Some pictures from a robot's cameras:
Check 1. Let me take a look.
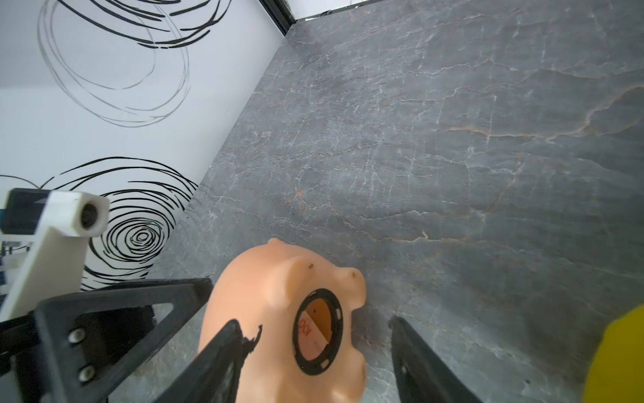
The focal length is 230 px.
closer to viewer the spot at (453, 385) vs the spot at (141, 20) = the spot at (453, 385)
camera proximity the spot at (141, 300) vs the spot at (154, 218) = the spot at (141, 300)
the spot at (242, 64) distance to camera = 19.6 in
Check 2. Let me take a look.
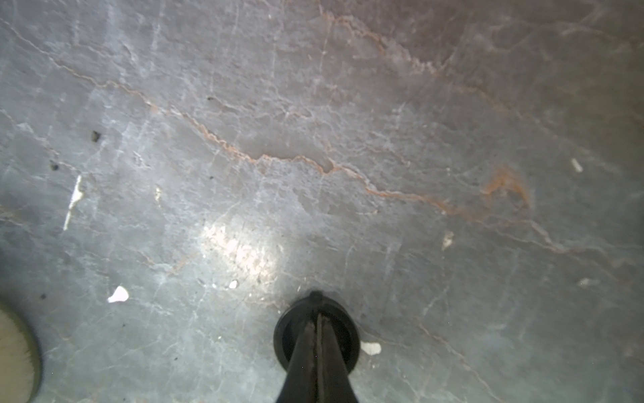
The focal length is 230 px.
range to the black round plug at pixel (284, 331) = 3.8 in
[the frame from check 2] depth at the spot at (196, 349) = 4.1 in
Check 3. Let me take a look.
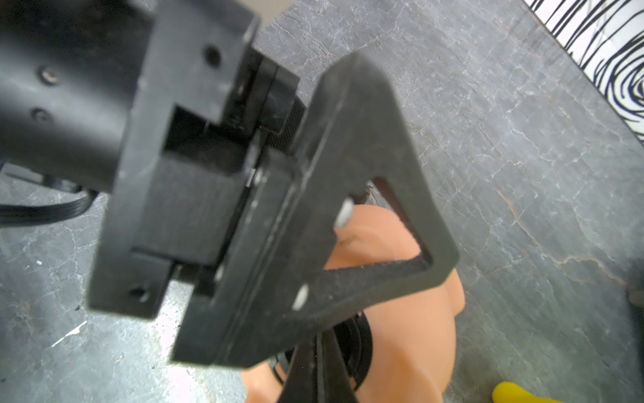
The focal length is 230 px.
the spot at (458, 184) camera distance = 8.4 in
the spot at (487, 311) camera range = 7.4 in
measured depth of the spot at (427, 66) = 9.6 in
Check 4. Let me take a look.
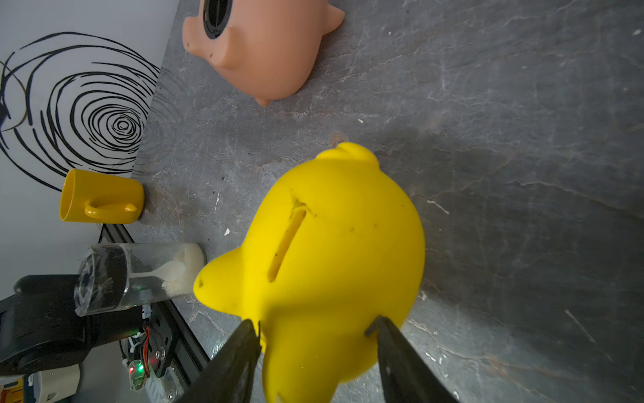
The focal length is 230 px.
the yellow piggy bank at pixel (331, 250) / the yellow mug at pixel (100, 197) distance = 17.7 in
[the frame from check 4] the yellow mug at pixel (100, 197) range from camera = 14.4 in
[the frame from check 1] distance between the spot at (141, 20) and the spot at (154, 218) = 13.4 in
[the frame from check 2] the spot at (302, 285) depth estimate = 3.8 in
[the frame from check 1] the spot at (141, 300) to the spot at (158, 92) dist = 16.2 in
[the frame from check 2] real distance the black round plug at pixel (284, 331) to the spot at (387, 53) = 4.4 in
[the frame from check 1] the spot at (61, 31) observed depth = 13.0 in
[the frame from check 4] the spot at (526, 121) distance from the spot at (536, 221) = 2.2 in
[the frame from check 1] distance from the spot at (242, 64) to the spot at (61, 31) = 10.8 in
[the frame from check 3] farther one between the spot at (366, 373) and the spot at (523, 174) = the spot at (523, 174)
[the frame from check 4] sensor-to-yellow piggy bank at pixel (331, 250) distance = 3.6 in
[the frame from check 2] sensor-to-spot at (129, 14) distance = 3.6 in
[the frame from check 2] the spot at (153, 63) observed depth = 3.7 in
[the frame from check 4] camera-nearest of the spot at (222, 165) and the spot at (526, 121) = the spot at (526, 121)
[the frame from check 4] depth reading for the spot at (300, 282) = 3.6 in
